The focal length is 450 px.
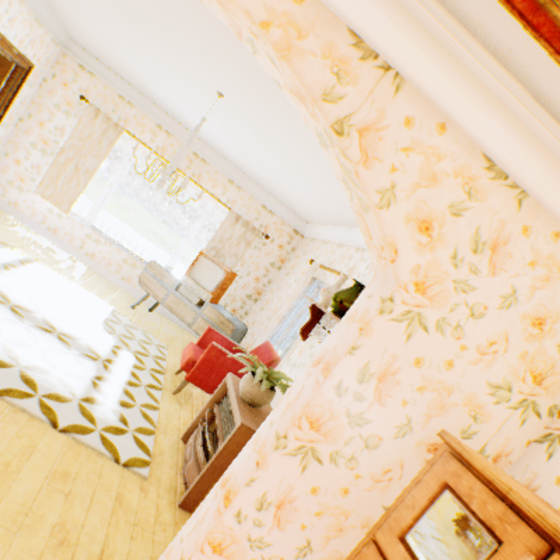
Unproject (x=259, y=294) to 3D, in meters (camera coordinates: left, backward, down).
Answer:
(0.45, -9.22, 0.34)

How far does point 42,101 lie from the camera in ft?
26.1

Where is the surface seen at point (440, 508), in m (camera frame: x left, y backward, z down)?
(-0.62, -1.74, 0.91)

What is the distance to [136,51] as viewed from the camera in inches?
223

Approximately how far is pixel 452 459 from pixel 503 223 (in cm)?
110

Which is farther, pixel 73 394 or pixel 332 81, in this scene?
pixel 73 394

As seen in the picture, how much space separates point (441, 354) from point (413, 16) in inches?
57.0

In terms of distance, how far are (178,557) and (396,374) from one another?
1.48 m

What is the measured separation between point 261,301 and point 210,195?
227 cm

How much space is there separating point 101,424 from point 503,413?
10.3 ft

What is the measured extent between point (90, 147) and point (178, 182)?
1.67 meters

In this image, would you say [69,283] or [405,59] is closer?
[405,59]

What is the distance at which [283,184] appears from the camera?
23.5 feet

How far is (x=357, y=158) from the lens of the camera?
2.01m

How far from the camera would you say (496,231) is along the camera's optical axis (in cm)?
219

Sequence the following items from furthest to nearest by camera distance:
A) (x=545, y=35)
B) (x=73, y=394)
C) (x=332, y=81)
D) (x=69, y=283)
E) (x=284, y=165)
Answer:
(x=69, y=283) > (x=284, y=165) > (x=73, y=394) > (x=332, y=81) > (x=545, y=35)

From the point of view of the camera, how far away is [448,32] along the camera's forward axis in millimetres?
1899

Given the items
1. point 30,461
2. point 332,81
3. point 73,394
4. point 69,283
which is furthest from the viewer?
point 69,283

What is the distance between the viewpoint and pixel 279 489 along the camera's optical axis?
2.17 m

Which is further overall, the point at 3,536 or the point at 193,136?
the point at 193,136

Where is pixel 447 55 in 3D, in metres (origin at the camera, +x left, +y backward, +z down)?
(-0.65, -1.95, -0.88)

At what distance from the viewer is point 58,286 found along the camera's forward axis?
629 cm

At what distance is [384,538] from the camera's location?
1834 millimetres
